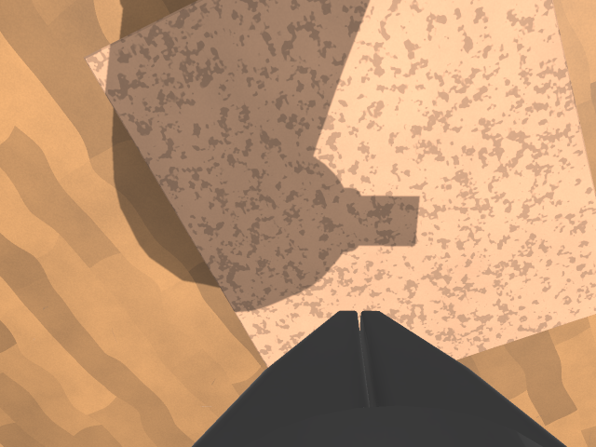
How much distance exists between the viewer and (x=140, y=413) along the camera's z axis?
28.9 centimetres

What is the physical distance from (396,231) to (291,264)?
4.8cm

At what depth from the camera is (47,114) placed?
221 millimetres

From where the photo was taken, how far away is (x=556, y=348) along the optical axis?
259 mm

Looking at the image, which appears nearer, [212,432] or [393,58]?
[212,432]

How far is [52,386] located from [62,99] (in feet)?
0.543

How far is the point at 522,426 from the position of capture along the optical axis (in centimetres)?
7.7

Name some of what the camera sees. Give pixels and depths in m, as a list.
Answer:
- box (372, 163): 0.198 m

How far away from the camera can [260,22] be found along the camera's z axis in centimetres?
17.9

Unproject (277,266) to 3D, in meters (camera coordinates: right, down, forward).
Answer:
(-0.009, 0.019, 0.218)

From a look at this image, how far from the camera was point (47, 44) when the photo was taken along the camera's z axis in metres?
0.209

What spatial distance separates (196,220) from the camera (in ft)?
0.693

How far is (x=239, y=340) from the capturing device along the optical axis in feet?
0.871

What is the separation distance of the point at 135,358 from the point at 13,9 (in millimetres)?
178

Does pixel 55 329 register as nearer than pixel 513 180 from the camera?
No

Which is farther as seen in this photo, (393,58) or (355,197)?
(355,197)

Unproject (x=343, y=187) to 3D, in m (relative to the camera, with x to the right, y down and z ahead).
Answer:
(0.019, -0.015, 0.202)

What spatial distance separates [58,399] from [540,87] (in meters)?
0.296
